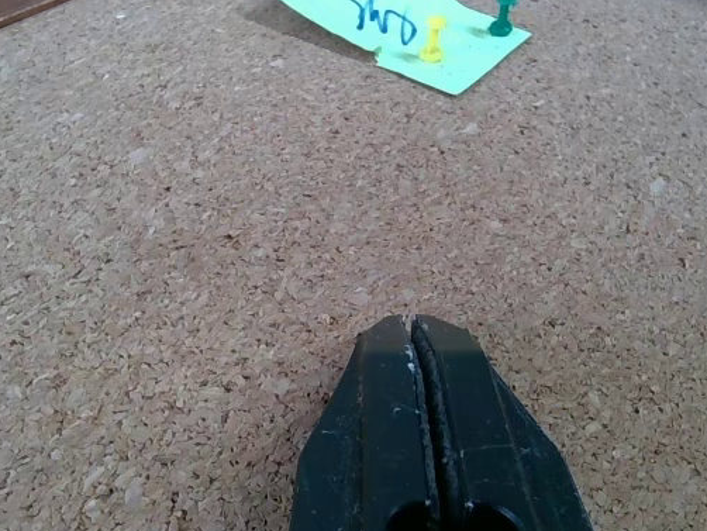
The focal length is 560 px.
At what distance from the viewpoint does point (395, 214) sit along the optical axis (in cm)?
13.1

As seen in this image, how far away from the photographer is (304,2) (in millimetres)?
192

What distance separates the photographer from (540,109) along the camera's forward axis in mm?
162

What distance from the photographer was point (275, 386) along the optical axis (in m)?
0.10

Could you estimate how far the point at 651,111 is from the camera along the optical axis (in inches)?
6.43

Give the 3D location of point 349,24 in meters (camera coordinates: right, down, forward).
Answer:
(-0.001, -0.080, 0.187)

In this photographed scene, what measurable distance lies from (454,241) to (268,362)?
5.1 centimetres

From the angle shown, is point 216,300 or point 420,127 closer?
point 216,300

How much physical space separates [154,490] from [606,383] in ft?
0.27

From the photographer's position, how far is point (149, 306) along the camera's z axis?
0.363 ft

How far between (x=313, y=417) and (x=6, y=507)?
5.0 centimetres

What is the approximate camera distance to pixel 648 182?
0.14 m

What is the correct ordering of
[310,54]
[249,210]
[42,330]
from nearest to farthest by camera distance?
1. [42,330]
2. [249,210]
3. [310,54]

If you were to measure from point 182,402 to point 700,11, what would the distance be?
22.7 centimetres

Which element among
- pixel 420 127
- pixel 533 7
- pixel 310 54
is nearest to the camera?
pixel 420 127

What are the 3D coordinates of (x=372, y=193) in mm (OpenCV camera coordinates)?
(5, -17, 135)

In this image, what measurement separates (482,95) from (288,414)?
0.11m

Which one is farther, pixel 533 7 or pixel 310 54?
pixel 533 7

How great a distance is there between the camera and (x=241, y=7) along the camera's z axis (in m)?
0.19

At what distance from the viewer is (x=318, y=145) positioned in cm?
14.6

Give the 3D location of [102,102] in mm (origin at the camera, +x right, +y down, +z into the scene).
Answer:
(-70, -45, 155)

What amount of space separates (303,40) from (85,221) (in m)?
0.10
